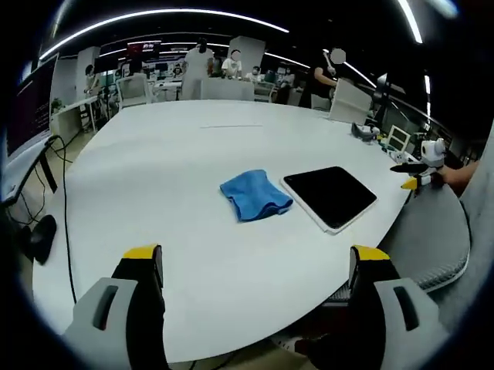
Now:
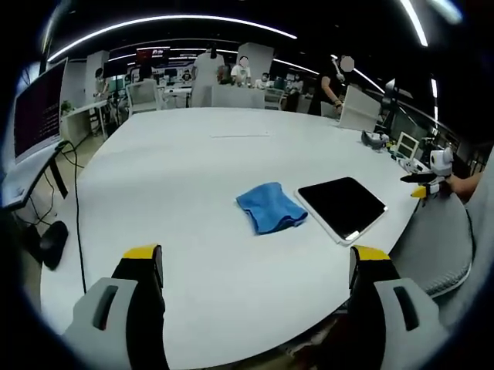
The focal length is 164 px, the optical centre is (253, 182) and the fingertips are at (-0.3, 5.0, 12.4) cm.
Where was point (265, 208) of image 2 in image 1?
[249, 195]
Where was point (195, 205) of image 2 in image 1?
[180, 194]
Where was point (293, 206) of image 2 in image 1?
[278, 193]
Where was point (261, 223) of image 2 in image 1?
[244, 210]
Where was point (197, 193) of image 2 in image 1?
[183, 183]
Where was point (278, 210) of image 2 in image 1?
[262, 197]
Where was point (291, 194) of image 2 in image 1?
[276, 182]
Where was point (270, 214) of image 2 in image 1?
[254, 201]
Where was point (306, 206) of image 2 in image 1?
[292, 194]
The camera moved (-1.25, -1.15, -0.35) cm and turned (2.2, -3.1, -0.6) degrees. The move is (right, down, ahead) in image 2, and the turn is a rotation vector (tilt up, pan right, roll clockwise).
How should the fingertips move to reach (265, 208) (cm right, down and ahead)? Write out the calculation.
Match in image 1: (249, 195)
Lens distortion: small
Corrected for the turn = (249, 195) rotated by (-2.2, 3.1, 0.6) degrees = (258, 201)
Parallax in x = 258 − 265 = -7 px, too small to triangulate
Depth ≈ 28.2 cm
Right of the camera = (x − centre x) × depth ÷ focal length = (265 − 253) × 28.2 ÷ 164 = 2.1 cm
Down from the camera = (y − centre y) × depth ÷ focal length = (208 − 182) × 28.2 ÷ 164 = 4.5 cm
Offset = (right, down, depth) − fingertips = (2.1, 4.5, 28.2) − (-0.3, 5.0, 12.4) = (2.4, -0.5, 15.8) cm
Between the fingers? no
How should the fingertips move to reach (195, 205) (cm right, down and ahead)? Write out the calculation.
Match in image 1: (180, 194)
Lens distortion: small
Corrected for the turn = (180, 194) rotated by (-2.2, 3.1, 0.6) degrees = (190, 199)
Parallax in y = 199 − 205 = -6 px, too small to triangulate
Depth ≈ 29.5 cm
Right of the camera ≈ -10.9 cm
Down from the camera ≈ 4.4 cm
Offset = (right, down, depth) − fingertips = (-10.9, 4.4, 29.5) − (-0.3, 5.0, 12.4) = (-10.6, -0.6, 17.1) cm
Between the fingers? no
